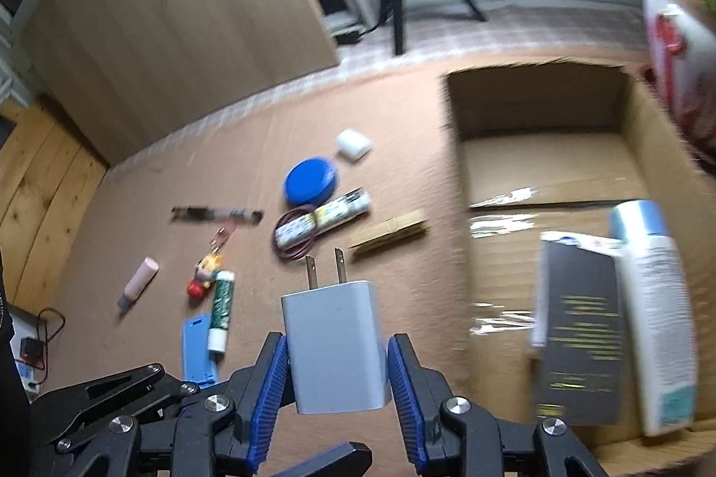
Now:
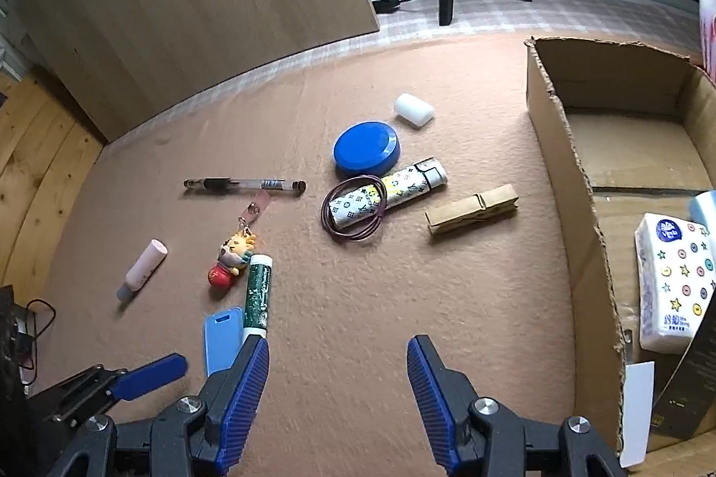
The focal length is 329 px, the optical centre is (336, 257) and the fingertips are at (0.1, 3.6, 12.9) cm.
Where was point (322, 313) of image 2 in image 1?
[269, 319]
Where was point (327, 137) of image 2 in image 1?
[283, 170]
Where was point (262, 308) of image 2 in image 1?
[223, 313]
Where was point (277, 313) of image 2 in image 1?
[236, 319]
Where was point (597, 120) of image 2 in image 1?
[525, 139]
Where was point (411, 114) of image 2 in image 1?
[348, 149]
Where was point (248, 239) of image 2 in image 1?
[216, 259]
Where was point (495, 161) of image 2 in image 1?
[416, 187]
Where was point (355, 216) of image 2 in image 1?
[294, 241]
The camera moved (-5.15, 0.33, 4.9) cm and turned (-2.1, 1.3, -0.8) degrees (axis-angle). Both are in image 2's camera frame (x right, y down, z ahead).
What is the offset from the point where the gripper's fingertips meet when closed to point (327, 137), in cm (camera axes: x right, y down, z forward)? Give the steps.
Match in image 1: (283, 170)
Lens distortion: small
Corrected for the turn = (283, 170) rotated by (2.1, -1.3, 0.8) degrees = (276, 156)
Parallax in x = 276 - 327 = -51 px
Pixels from centre = 276 - 336 = -60 px
Depth = (focal length · move right - pixels from centre · move ahead) / parallax = (329 · (-5.15) - (-60) · 4.9) / (-51) = (-1694.35 - (-294)) / (-51) = -1400.35 / (-51) = 27.5 cm
Right of the camera ≈ -0.8 cm
Down from the camera ≈ -10.6 cm
From the fingertips = (right, down, depth) - fingertips = (-0.8, -10.6, 27.5) - (0.1, 3.6, 12.9) = (-0.9, -14.2, 14.6) cm
Is that point where the fingertips would close? no
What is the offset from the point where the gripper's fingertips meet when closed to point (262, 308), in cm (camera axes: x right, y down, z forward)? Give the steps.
Match in image 1: (223, 313)
Lens distortion: too large to triangulate
Depth ≈ 21.1 cm
Right of the camera ≈ -4.9 cm
Down from the camera ≈ 3.3 cm
From the fingertips = (right, down, depth) - fingertips = (-4.9, 3.3, 21.1) - (0.1, 3.6, 12.9) = (-5.0, -0.3, 8.2) cm
Is that point where the fingertips would close? no
